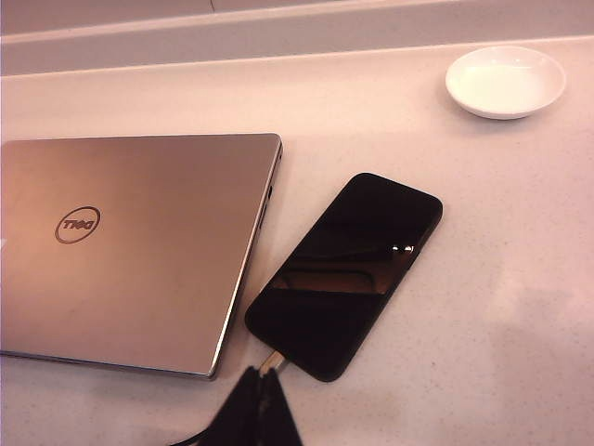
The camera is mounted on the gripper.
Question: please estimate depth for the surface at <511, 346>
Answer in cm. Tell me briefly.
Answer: The surface at <511, 346> appears at a camera distance of 26 cm.

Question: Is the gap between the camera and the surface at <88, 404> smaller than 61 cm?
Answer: yep

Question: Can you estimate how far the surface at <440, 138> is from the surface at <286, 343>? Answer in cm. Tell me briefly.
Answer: The surface at <440, 138> lies at a distance from the surface at <286, 343> of about 23 cm.

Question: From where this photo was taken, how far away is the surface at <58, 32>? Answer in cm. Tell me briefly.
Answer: The range from the camera to the surface at <58, 32> is 56 cm.

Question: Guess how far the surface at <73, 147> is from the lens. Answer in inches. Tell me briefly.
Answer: Seen from the camera, the surface at <73, 147> lies at a depth of 17 in.

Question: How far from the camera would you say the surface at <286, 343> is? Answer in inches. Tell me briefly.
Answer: Looking through the camera, the surface at <286, 343> is about 11 in away.

